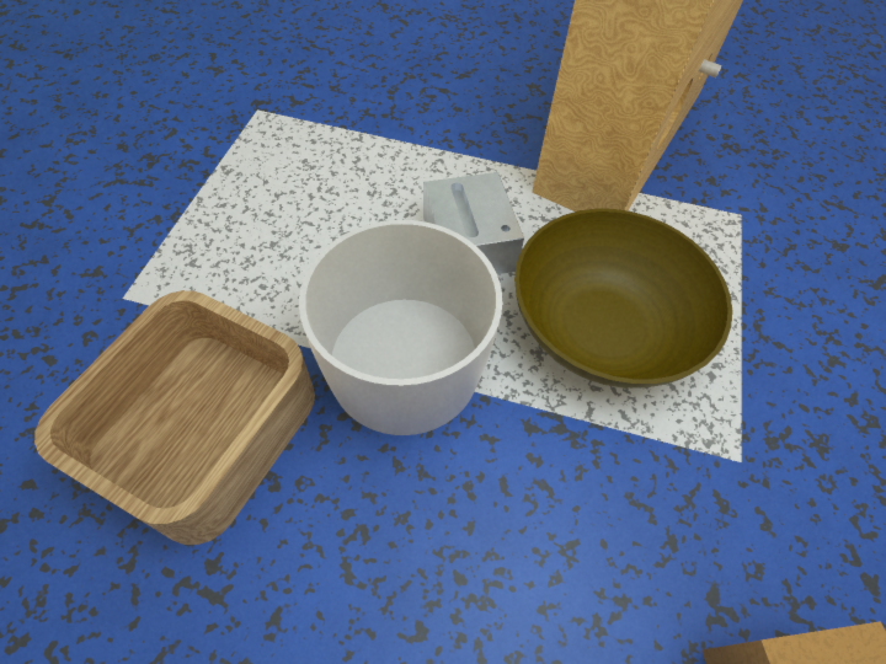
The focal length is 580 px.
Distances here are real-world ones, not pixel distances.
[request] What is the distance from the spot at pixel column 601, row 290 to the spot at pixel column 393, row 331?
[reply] 15.5 centimetres
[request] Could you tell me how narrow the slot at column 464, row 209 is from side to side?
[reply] 0.9 centimetres
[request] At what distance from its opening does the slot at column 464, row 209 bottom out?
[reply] 0.7 centimetres
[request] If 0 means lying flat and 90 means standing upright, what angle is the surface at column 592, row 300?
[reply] 0°
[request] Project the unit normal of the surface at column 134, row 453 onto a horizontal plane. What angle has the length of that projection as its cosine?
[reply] 90°
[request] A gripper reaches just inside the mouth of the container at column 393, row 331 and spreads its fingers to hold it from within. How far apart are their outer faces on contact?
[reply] 10.5 centimetres
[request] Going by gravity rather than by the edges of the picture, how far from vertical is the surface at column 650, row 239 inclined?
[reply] 24°
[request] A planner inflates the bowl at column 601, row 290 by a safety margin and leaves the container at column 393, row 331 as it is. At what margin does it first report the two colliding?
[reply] 2.0 centimetres
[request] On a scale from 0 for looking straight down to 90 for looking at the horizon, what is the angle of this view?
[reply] 32°
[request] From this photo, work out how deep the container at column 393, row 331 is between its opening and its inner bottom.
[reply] 7.2 centimetres
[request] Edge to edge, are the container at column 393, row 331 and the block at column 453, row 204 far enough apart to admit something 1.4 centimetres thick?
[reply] Yes
